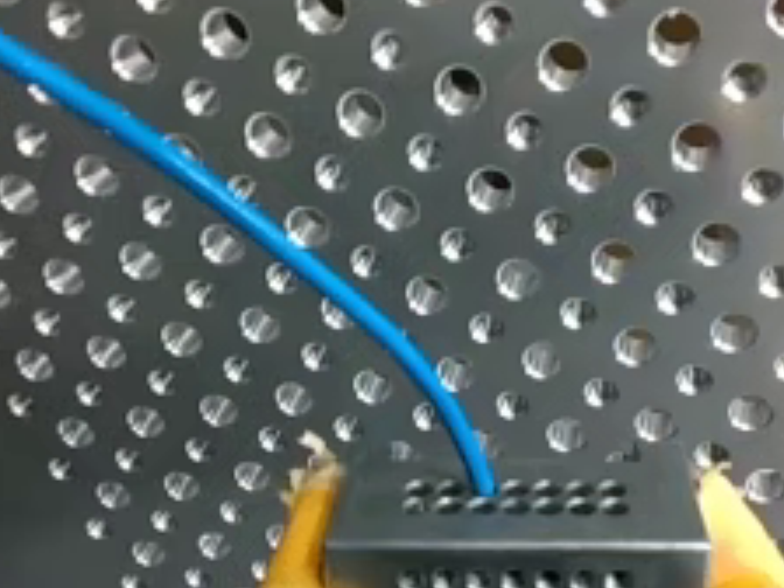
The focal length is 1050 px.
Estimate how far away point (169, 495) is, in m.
0.266
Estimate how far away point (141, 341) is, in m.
0.240
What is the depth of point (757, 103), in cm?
18.6
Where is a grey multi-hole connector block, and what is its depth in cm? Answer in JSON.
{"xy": [582, 544], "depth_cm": 11.2}
